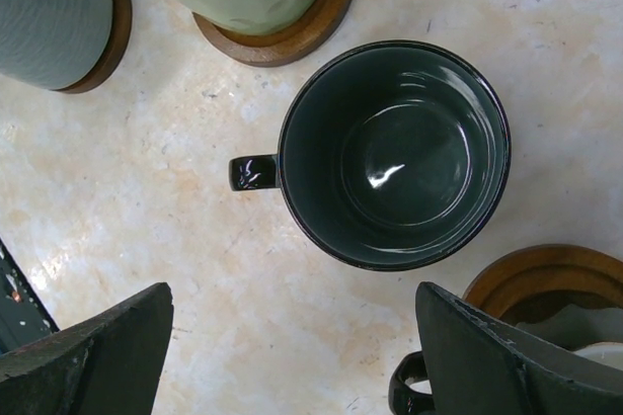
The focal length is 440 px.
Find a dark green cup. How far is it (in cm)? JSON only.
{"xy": [386, 169], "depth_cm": 25.2}
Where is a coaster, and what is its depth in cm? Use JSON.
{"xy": [547, 277], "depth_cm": 23.5}
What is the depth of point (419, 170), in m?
0.248
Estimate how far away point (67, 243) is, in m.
0.350
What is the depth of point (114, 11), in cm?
30.1
